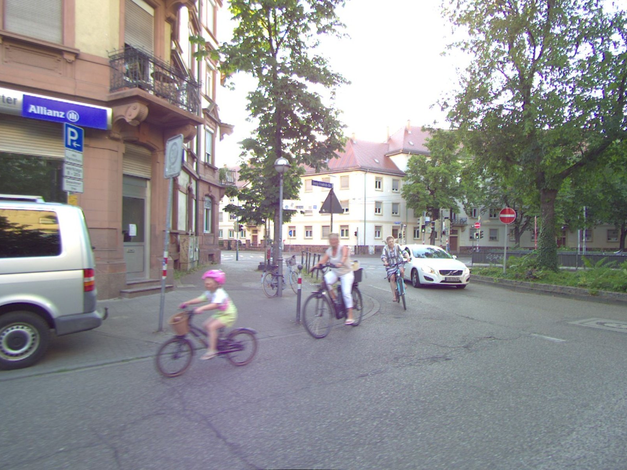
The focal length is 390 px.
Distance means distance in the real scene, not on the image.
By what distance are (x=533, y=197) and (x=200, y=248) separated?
15890mm

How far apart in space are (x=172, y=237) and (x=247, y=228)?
50.0 metres

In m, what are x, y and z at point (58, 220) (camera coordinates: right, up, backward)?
(-3.24, 0.18, -4.79)

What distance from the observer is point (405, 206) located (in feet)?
173

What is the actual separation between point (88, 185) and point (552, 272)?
14.7 m

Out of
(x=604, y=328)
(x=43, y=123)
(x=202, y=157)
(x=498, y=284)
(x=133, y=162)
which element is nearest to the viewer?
(x=604, y=328)

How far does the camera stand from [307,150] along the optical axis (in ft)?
36.4

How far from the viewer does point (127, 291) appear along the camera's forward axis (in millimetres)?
9177

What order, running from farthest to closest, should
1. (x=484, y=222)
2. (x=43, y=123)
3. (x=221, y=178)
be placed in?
(x=484, y=222) → (x=221, y=178) → (x=43, y=123)

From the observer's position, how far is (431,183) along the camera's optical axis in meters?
46.1

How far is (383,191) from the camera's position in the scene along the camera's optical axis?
5059 centimetres

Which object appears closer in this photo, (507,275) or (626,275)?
(626,275)

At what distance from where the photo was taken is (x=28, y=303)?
4.64 metres

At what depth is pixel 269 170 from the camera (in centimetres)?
1218

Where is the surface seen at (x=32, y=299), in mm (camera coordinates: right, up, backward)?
(-3357, -742, -4496)

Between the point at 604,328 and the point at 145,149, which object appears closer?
the point at 604,328

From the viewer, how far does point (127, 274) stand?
10.1m

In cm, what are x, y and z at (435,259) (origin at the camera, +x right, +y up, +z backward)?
(417, -80, -1334)

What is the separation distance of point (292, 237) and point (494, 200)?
2964 cm

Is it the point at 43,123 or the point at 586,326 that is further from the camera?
the point at 43,123

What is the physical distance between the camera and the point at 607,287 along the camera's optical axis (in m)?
11.1

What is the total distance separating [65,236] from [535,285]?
525 inches

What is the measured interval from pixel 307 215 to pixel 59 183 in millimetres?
45277
